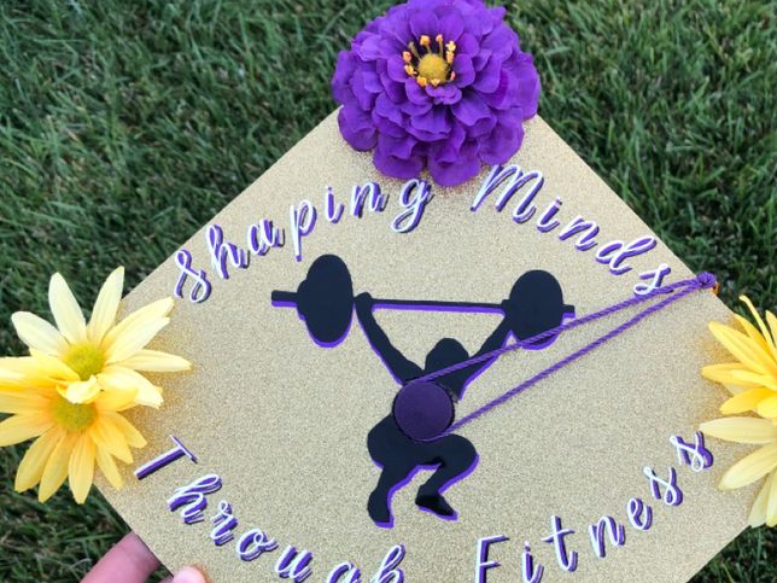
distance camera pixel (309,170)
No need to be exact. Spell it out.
Sixty centimetres.
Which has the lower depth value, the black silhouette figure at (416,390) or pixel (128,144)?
The black silhouette figure at (416,390).
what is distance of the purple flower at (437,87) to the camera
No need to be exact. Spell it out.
Fifty-seven centimetres.
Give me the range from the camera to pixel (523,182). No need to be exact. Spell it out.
Fifty-nine centimetres.
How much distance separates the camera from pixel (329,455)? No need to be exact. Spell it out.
Fifty-eight centimetres.
